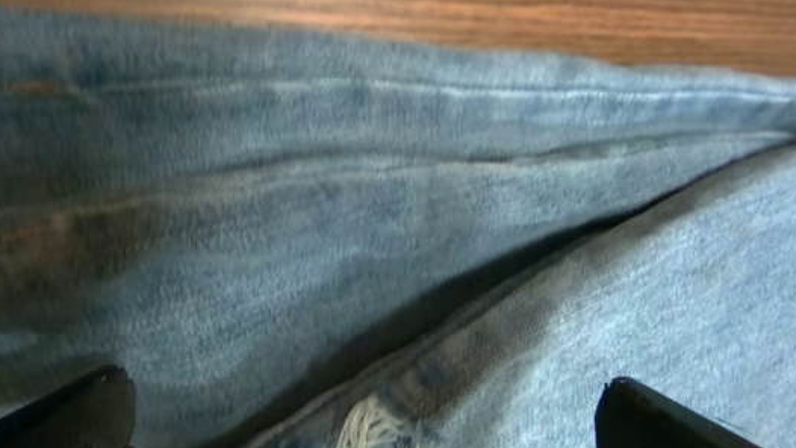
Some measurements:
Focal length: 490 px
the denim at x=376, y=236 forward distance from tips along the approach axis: 4 centimeters
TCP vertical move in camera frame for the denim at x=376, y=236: up
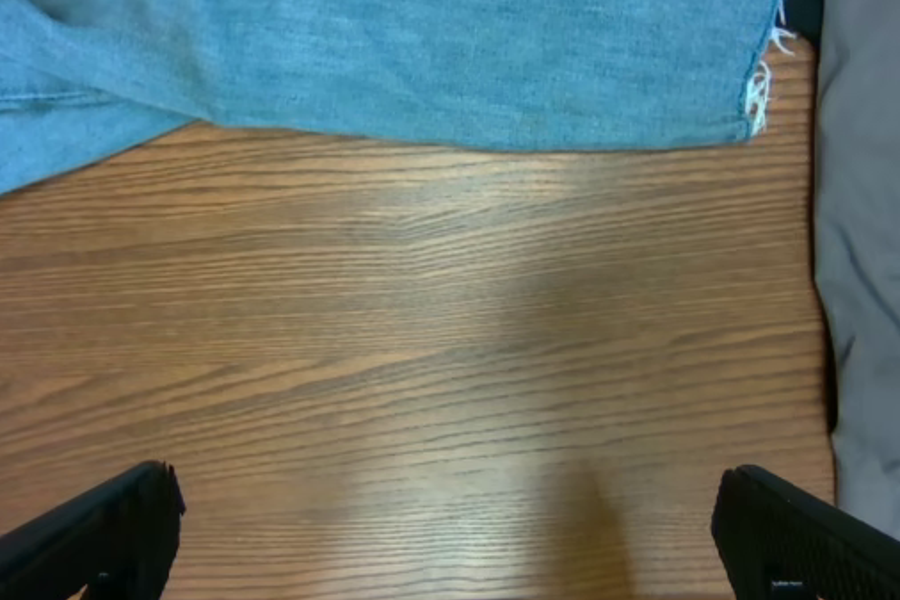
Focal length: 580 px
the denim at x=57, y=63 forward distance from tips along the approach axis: 31 centimeters
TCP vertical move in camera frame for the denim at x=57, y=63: up
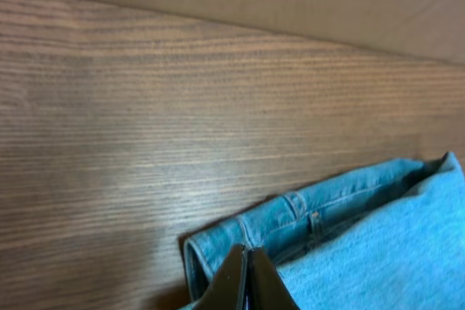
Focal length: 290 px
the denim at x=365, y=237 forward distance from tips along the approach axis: 11 centimeters
